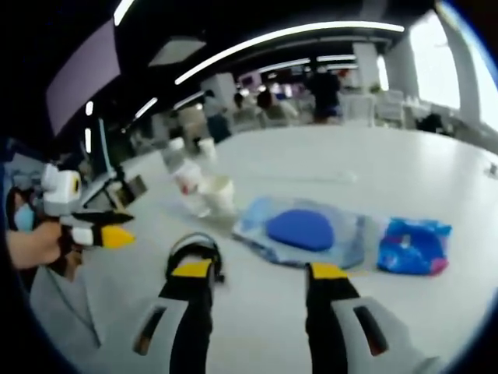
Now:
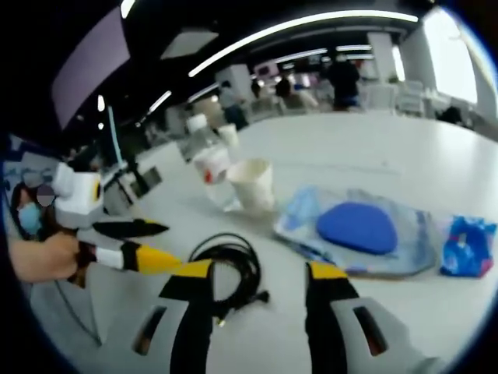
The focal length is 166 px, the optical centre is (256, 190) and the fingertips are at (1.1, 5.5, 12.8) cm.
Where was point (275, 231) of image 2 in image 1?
[233, 231]
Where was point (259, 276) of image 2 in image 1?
[220, 264]
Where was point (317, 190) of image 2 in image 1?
[270, 199]
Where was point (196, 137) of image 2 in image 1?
[175, 155]
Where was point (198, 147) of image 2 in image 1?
[177, 164]
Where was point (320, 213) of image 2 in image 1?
[270, 218]
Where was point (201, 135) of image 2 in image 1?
[179, 155]
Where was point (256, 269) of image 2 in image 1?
[218, 260]
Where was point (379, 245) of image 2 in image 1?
[317, 244]
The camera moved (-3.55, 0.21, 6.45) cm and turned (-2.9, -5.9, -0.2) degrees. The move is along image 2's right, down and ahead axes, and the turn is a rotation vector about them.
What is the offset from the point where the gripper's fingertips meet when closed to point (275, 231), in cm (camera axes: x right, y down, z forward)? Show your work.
Match in image 1: (233, 231)
Lens distortion: small
With the camera's turn undone = (233, 231) rotated by (2.9, 5.9, 0.2) degrees = (250, 222)
Shift in x = 250 - 275 = -25 px
Pixels from centre = 250 - 256 = -6 px
Depth = (focal length * move right - pixels from centre * move ahead) / shift = (166 * (-3.55) - (-6) * 6.45) / (-25) = (-589.3 - (-38.7)) / (-25) = -550.6 / (-25) = 22.0 cm
Right of the camera: about 2.5 cm
Down from the camera: about 5.6 cm
Offset = (right, down, depth) - fingertips = (2.5, 5.6, 22.0) - (1.1, 5.5, 12.8) = (1.4, 0.1, 9.2) cm
Between the fingers? no
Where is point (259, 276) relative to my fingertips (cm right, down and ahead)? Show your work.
Match in image 1: (220, 264)
Lens distortion: small
With the camera's turn undone = (220, 264) rotated by (2.9, 5.9, 0.2) degrees = (238, 253)
Shift in y = 253 - 276 = -23 px
Pixels from centre = 253 - 190 = 63 px
Depth = (focal length * move down - pixels from centre * move ahead) / shift = (166 * 0.21 - 63 * 6.45) / (-23) = (34.86 - 406.35) / (-23) = -371.49 / (-23) = 16.2 cm
Right of the camera: about 0.3 cm
Down from the camera: about 9.3 cm
Offset = (right, down, depth) - fingertips = (0.3, 9.3, 16.2) - (1.1, 5.5, 12.8) = (-0.8, 3.8, 3.4) cm
Between the fingers? no
